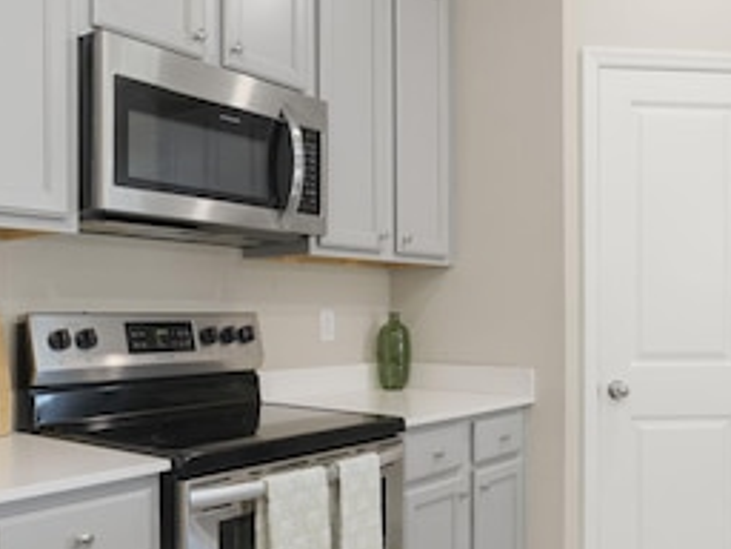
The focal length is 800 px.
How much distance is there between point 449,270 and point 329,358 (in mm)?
594

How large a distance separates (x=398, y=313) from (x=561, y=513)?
1.04 metres

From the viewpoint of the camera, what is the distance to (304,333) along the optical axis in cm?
296

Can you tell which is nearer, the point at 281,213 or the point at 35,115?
the point at 35,115

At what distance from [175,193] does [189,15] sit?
47 cm

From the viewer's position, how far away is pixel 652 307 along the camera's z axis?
2869 millimetres

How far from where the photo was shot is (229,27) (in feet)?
7.33

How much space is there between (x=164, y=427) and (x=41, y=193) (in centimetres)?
66

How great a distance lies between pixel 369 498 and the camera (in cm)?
204

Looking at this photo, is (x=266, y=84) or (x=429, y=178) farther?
(x=429, y=178)

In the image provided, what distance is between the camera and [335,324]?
3099 mm

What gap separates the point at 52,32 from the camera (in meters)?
1.86

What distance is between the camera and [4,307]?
2.10 meters

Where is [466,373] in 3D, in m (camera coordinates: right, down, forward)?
(0.40, 0.39, 3.10)

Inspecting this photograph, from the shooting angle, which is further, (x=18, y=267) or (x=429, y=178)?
(x=429, y=178)

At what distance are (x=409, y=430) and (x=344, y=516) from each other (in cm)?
45

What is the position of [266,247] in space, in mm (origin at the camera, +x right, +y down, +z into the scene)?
(-309, -81, 2612)

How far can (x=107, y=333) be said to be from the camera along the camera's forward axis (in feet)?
7.33

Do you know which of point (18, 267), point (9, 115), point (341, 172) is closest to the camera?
point (9, 115)

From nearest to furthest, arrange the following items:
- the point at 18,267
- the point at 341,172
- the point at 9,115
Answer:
the point at 9,115, the point at 18,267, the point at 341,172

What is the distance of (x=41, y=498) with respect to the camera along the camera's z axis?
1.47 meters

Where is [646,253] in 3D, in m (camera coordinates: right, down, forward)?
(1.03, -0.07, 2.88)

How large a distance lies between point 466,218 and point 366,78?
27.8 inches
